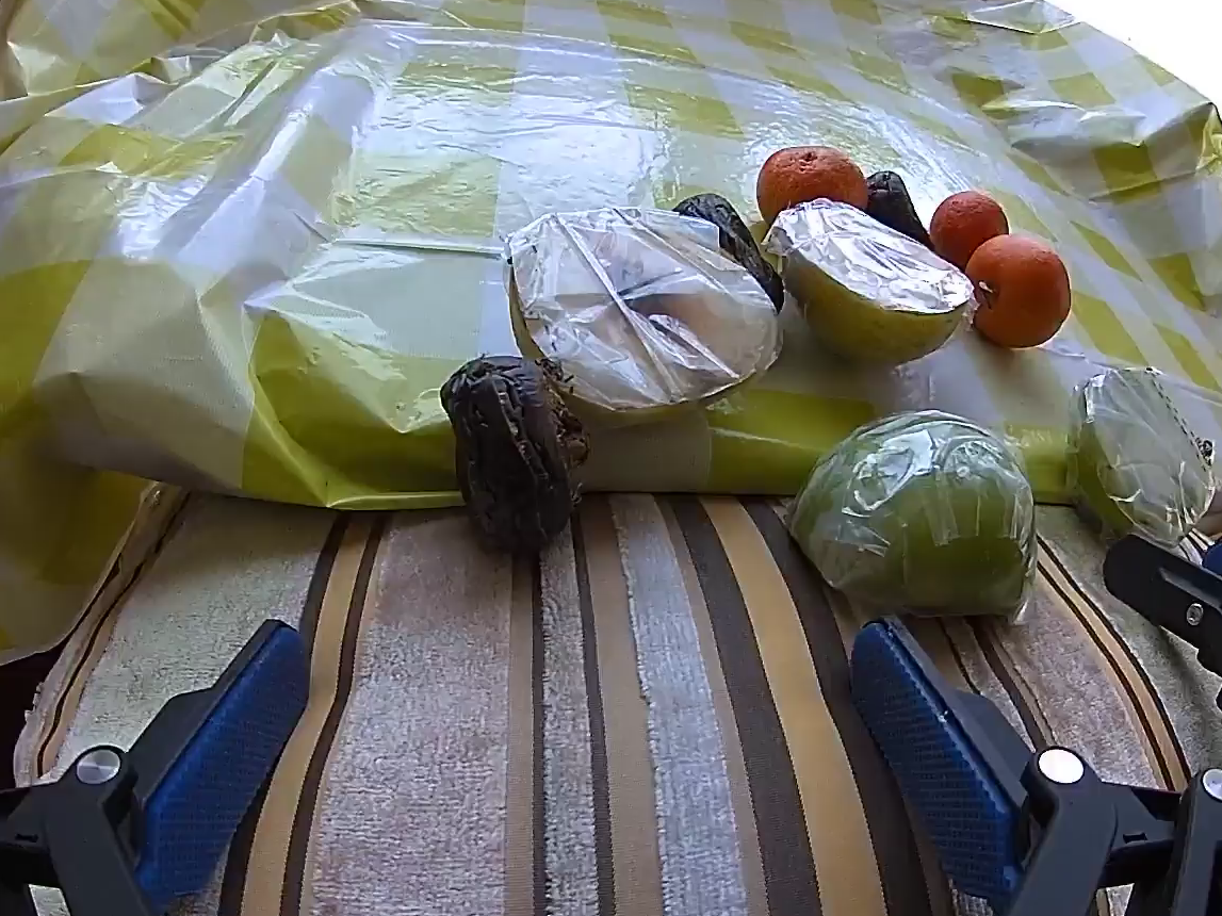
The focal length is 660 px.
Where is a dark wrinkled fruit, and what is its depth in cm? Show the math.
Position in the image: (517, 454)
Opposite edges: (502, 355), (539, 552)
Span in pixels = sqrt((539 - 502)**2 + (552 - 355)**2) = 200 px
Physical span ~ 3.8 cm
Distance from the camera = focal length * physical span / span in pixels = 660 * 3.8 / 200 = 12.5 cm
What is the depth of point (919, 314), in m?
0.157
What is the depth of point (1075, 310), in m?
0.265
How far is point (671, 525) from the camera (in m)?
0.145
